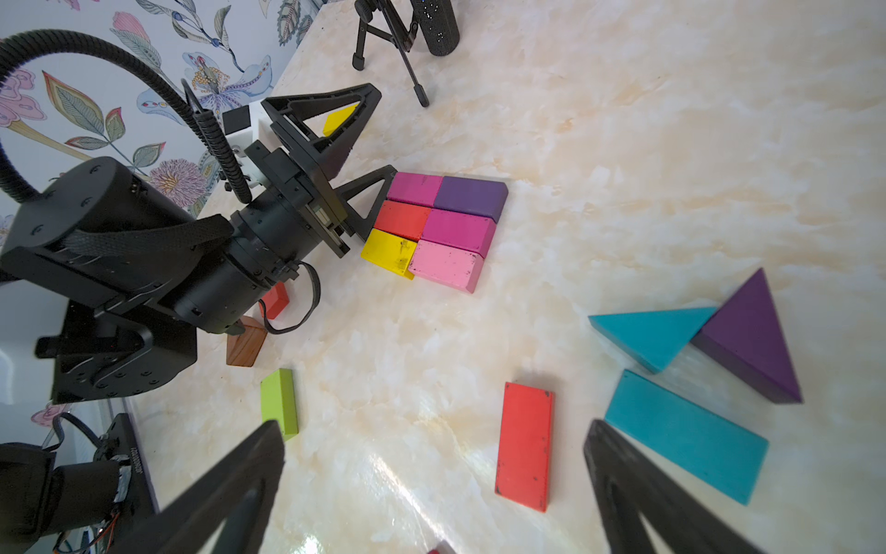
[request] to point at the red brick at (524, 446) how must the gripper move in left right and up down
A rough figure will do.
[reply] right 2 inches and down 3 inches
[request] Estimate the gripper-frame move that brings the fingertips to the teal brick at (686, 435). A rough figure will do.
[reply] right 5 inches, down 2 inches and forward 2 inches
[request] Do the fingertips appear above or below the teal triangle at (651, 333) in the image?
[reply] below
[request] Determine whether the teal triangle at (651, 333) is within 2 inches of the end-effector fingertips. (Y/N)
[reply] N
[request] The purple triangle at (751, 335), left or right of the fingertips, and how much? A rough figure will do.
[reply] right 6 inches
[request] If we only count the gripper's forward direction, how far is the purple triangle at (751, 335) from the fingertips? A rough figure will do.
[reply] 2 inches
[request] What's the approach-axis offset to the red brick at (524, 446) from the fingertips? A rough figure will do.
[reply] 2 inches
